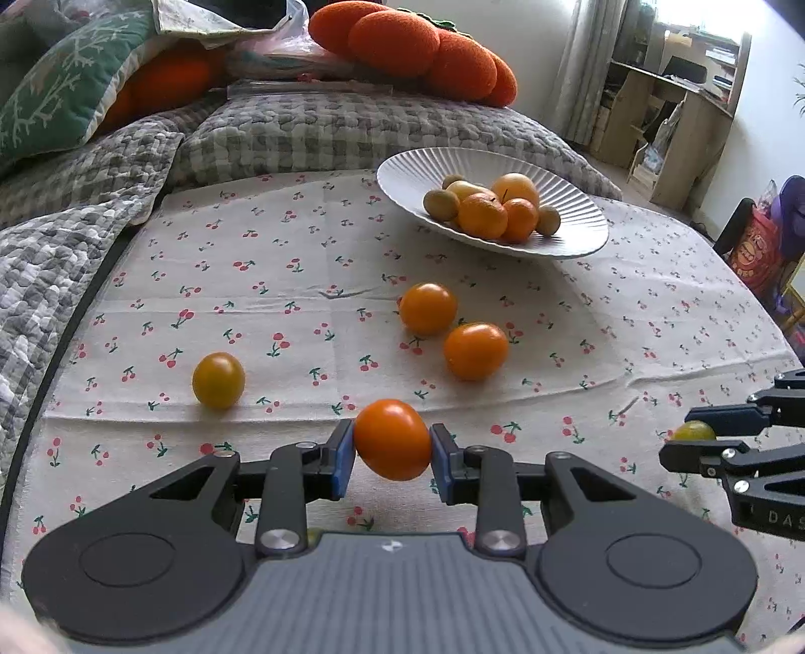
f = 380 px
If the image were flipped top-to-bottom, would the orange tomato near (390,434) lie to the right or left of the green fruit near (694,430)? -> left
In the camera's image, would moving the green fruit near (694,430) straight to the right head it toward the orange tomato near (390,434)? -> no
